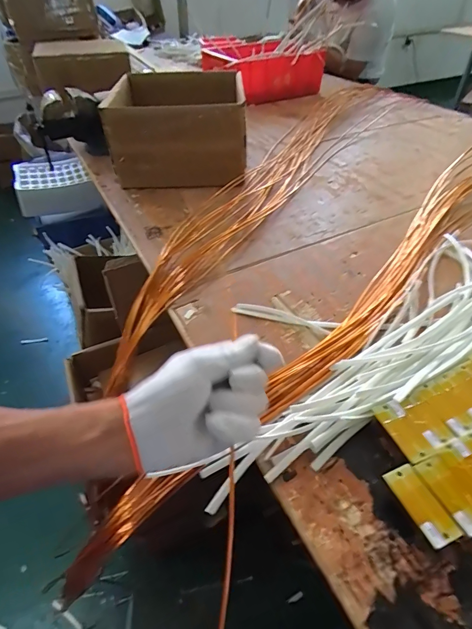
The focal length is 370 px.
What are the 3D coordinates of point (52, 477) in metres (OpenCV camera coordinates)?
(-0.148, 0.132, 0.303)

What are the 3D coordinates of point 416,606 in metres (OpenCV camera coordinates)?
(0.158, 0.255, 0.326)

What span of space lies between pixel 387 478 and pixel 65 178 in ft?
5.525

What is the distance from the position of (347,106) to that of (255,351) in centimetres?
134.2

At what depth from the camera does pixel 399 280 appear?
0.626 metres

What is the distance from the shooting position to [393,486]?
0.368 metres

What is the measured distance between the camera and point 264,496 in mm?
1085

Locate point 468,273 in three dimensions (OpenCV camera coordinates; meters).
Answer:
(0.389, -0.069, 0.626)

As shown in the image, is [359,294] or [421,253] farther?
[421,253]

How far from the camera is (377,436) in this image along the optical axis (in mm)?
433

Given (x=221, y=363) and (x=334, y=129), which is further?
(x=334, y=129)

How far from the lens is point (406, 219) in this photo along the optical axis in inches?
31.27

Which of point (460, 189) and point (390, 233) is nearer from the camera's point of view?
point (390, 233)

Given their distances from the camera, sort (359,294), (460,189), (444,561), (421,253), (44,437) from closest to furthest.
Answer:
(44,437), (444,561), (359,294), (421,253), (460,189)

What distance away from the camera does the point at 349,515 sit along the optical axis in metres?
0.379

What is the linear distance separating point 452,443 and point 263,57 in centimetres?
149.1

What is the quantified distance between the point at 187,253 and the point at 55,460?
44.9 cm

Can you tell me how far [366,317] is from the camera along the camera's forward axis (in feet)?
1.805

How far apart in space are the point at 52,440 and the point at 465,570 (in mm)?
383

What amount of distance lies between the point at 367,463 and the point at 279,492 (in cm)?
10.5

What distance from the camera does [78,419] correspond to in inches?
11.86

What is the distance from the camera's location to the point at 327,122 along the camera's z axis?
1.221m

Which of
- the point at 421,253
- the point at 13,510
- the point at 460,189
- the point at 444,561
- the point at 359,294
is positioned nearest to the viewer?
the point at 444,561
